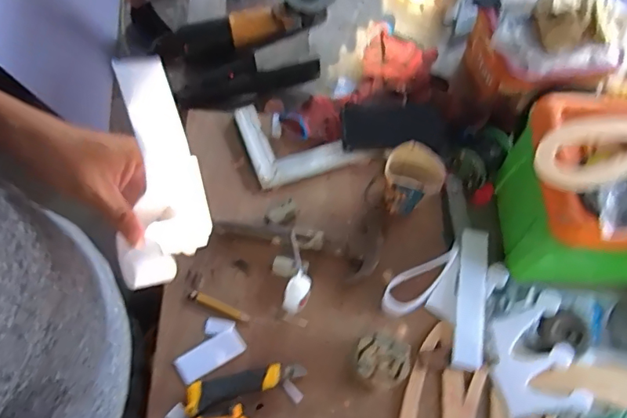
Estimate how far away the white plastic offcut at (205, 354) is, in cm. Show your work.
Edge pixels: (178, 374), (241, 336)
Physical size ≈ 10.3 cm
Size in the image = √((241 - 178)² + (374 - 336)²) = 74 px
Focal length ≈ 510 px
Distance from the camera = focal length × physical size / size in the image = 510 × 10.3 / 74 = 71.0 cm
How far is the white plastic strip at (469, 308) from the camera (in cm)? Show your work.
Edge pixels: (475, 230), (466, 371)
Physical size ≈ 20.5 cm
Size in the image = √((475 - 466)² + (371 - 230)²) = 141 px
Distance from the camera = focal length × physical size / size in the image = 510 × 20.5 / 141 = 74.1 cm
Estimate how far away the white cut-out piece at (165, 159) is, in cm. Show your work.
Edge pixels: (157, 57), (162, 284)
Physical size ≈ 19.3 cm
Size in the image = √((162 - 157)² + (284 - 57)²) = 227 px
Distance from the camera = focal length × physical size / size in the image = 510 × 19.3 / 227 = 43.4 cm
